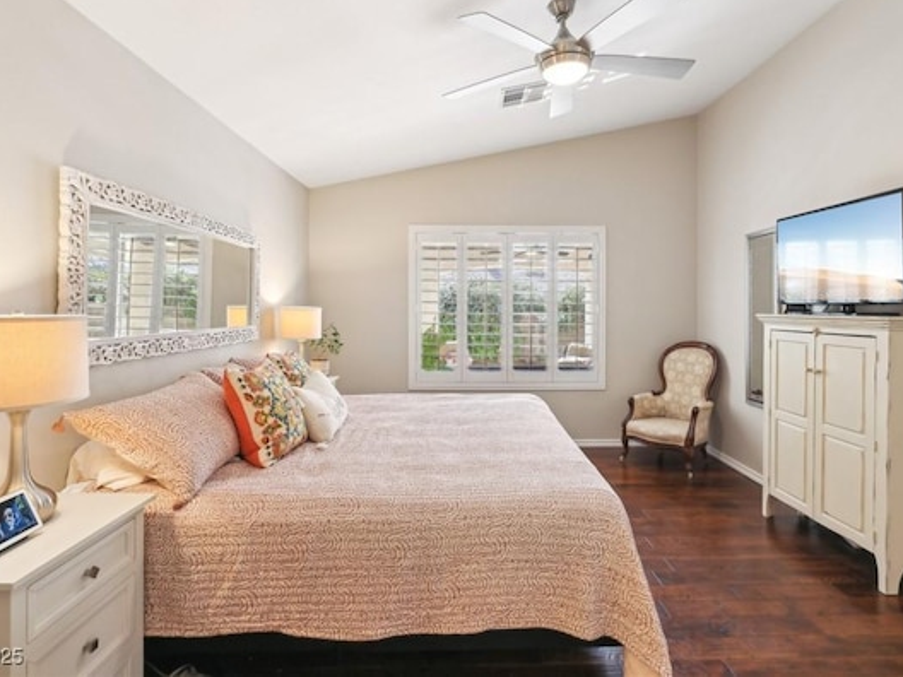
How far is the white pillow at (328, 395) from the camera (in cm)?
288.9
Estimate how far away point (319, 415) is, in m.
2.461
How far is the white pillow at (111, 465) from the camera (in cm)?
178.7
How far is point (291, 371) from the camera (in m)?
2.933
